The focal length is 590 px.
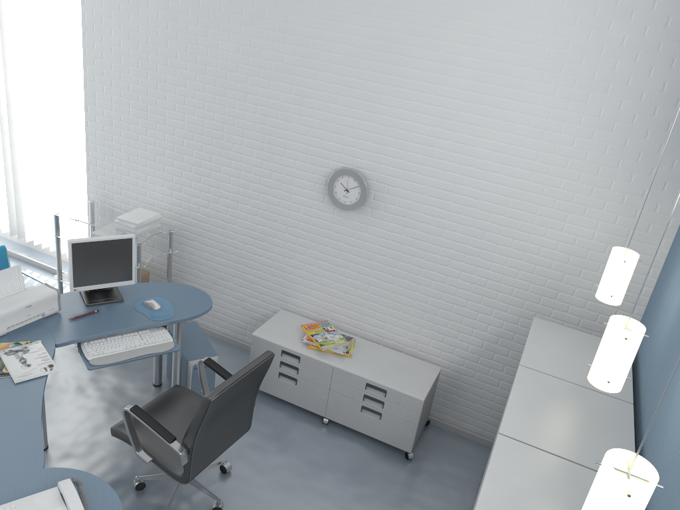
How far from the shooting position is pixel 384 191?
3763mm

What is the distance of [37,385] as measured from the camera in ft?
9.19

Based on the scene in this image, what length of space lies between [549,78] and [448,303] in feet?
4.87

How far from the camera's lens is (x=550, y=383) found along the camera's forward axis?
2748mm

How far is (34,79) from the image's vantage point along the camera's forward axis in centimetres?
477

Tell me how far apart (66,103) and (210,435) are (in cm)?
324

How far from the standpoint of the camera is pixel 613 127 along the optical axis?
3.11 metres

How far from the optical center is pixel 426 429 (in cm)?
408

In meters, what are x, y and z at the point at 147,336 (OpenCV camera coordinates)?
(-1.10, 0.47, 3.38)

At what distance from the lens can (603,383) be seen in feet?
6.90

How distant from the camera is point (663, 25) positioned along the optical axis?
288 cm

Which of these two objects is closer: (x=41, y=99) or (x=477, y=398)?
(x=477, y=398)

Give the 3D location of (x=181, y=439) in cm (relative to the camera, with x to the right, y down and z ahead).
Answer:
(-83, 97, 309)

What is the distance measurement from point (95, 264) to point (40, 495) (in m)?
1.55

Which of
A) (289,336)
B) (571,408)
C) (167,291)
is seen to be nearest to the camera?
(571,408)

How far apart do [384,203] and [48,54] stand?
295 centimetres

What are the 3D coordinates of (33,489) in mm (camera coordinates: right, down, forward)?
(-1178, 902, 2264)

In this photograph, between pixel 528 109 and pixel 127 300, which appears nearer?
pixel 528 109

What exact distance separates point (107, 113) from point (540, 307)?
11.3 feet

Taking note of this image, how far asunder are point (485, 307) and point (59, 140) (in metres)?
3.71

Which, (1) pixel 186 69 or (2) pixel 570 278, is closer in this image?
(2) pixel 570 278

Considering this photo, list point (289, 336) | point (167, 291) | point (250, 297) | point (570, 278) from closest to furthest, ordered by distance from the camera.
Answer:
point (570, 278)
point (167, 291)
point (289, 336)
point (250, 297)

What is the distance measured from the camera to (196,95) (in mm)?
4112
